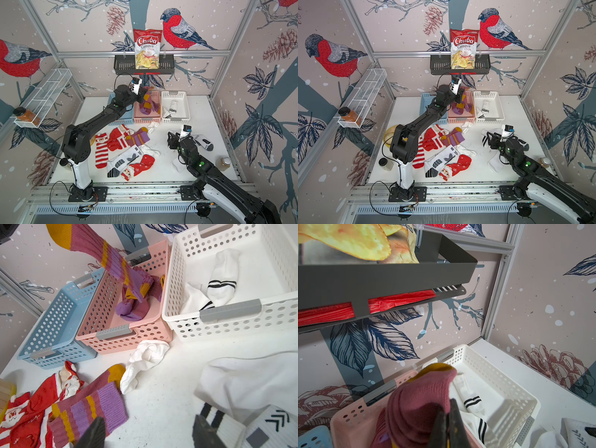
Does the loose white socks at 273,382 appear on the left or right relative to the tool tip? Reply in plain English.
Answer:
Right, no doubt.
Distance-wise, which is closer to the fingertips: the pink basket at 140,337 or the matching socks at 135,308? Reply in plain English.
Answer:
The pink basket — that one's closer.
